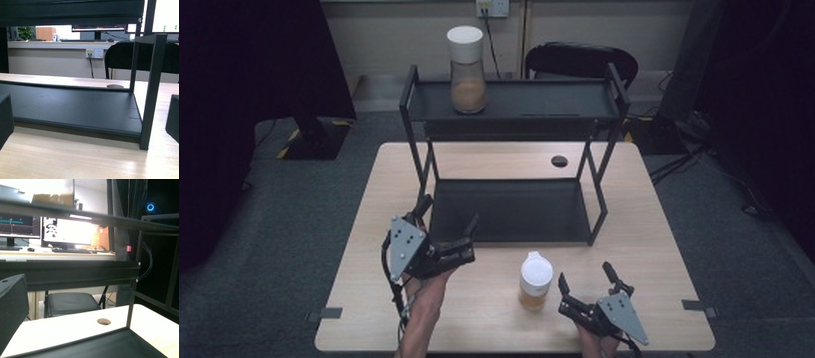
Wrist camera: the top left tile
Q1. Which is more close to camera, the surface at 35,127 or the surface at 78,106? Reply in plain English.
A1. The surface at 35,127 is the nearer one.

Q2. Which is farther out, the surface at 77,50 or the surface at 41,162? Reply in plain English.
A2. The surface at 77,50 lies farther out.

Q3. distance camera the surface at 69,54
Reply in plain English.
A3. The camera is 165.6 cm from the surface at 69,54.

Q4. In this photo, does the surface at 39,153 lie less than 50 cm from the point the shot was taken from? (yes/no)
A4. Yes.

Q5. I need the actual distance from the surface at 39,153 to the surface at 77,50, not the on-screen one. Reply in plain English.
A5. Straight line: 152.0 cm.

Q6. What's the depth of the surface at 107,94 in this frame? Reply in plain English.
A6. Roughly 37.0 cm from the viewpoint.

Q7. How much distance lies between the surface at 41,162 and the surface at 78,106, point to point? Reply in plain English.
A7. 14.3 cm or so.

